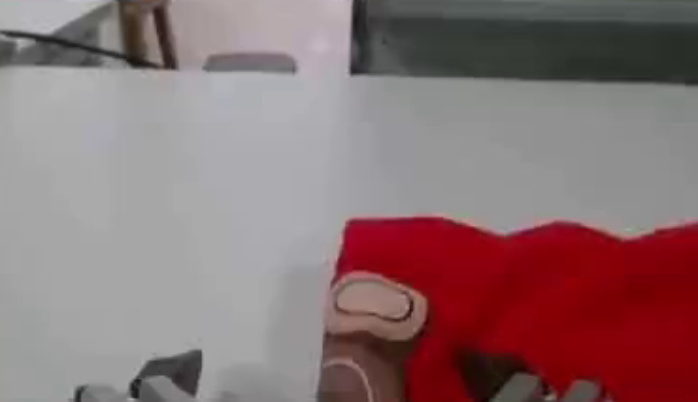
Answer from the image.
The nearer to the camera, of the spot at pixel [165, 78] and the spot at pixel [112, 274], is the spot at pixel [112, 274].
Along the camera's viewing axis, the spot at pixel [321, 265] is 0.307 m out.
From where the picture was taken, the spot at pixel [19, 319] is about 0.259 m away.
The photo places the spot at pixel [78, 53] at a depth of 0.768 m.
The spot at pixel [570, 95] appears at a camera distance of 0.541 m.
The depth of the spot at pixel [393, 265] is 0.269 m.
The vector from the spot at pixel [19, 319] to the spot at pixel [393, 265] has a length of 0.164 m.
Between the spot at pixel [112, 274] and the spot at pixel [321, 265], the distance is 0.102 m.
